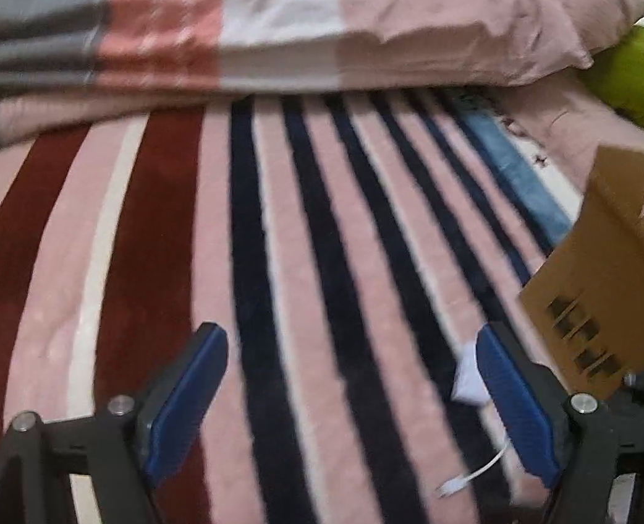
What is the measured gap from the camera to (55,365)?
22.0 centimetres

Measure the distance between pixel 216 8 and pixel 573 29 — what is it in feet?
1.820

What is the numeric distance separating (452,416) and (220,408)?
0.167m

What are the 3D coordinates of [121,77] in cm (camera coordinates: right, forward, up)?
(-24.8, 37.2, 21.4)

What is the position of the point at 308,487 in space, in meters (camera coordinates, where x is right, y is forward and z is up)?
(-0.011, 0.214, -0.145)

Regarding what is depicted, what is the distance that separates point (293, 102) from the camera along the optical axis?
1.646 feet

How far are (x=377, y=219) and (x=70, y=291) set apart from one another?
0.966 feet

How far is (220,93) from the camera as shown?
1.472 feet

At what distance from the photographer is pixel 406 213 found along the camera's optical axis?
0.390 m

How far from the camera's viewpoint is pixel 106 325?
25.1 centimetres

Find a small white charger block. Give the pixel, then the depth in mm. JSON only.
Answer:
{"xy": [468, 378], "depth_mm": 268}

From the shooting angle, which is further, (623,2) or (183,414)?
(623,2)

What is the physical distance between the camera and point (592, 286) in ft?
0.799

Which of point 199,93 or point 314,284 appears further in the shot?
point 199,93

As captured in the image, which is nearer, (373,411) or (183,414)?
(183,414)

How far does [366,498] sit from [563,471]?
19.6 centimetres

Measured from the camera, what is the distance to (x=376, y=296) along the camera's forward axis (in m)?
0.318

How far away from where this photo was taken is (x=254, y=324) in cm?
28.1
